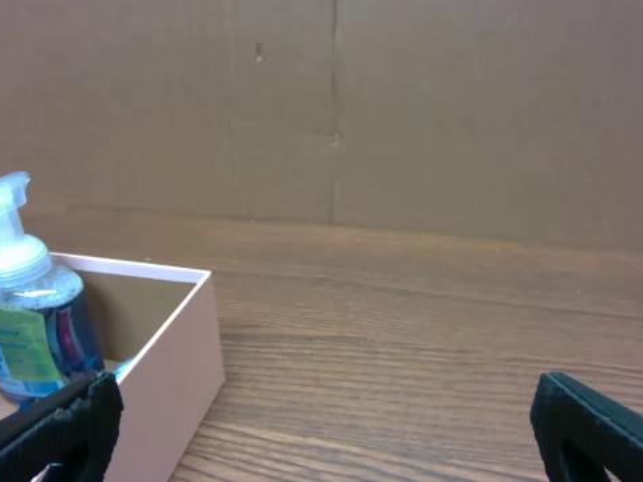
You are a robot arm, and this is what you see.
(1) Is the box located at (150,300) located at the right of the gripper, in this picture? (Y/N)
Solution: N
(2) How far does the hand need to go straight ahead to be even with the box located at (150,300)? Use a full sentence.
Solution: Ignoring sideways offset, the box located at (150,300) is ahead of the fingertips along the gripper's pointing direction by 8.4 inches.
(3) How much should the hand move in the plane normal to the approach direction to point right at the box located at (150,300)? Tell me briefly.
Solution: Go 5.2 inches to the left and 4.4 inches down.
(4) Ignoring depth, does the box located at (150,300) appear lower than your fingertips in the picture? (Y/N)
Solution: N.
